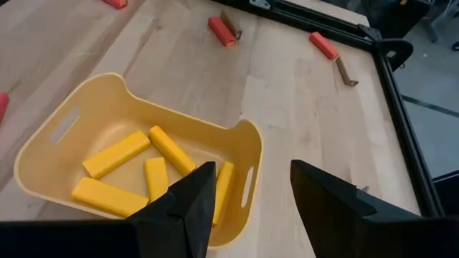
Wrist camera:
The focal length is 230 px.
**If the image were flipped top to bottom before planning, on which side, right or left, would the yellow block at (120, 153) appear?**
Left

**If someone slid the yellow block at (120, 153) farther out on the gripper's same side, would it move left or right as seen by the camera?**
Left

